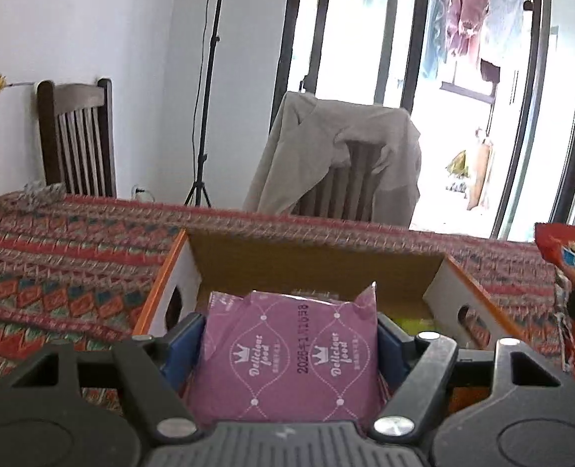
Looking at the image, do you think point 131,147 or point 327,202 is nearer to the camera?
point 327,202

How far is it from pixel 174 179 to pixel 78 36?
1.131m

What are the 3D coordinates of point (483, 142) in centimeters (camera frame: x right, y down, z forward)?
(216.1, -99.6, 362.4)

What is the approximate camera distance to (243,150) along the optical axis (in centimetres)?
190.1

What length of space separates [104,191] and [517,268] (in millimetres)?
1144

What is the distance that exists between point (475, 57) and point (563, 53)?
2.865ft

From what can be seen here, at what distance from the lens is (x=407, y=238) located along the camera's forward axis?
0.685m

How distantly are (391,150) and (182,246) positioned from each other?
965mm

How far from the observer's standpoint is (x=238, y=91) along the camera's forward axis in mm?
1795

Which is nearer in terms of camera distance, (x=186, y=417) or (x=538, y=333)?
(x=186, y=417)

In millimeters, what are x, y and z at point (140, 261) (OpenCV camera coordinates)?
(-195, 37, 469)

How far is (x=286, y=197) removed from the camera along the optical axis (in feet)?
4.065

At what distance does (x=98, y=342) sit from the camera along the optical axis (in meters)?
0.311

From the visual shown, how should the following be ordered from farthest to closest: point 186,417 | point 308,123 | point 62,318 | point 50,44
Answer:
point 308,123 > point 50,44 > point 62,318 > point 186,417

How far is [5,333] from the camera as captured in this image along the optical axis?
0.284m

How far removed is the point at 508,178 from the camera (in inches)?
88.20

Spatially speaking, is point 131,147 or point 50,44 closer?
point 50,44

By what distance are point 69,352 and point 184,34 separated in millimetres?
1925

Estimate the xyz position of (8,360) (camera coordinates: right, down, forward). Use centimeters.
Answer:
(-25.4, 11.7, 25.5)

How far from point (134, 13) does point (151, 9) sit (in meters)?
0.199

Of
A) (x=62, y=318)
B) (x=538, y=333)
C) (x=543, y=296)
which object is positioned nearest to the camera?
(x=62, y=318)

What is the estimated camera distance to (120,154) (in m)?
1.316

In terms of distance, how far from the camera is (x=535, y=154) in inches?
87.71
